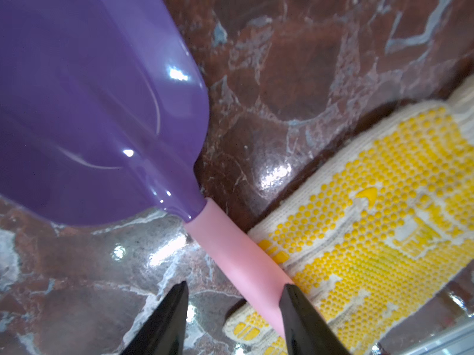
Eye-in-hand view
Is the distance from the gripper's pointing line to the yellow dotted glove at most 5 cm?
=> Nope.
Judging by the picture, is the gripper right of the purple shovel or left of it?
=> Right.
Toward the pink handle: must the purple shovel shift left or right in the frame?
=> Right.
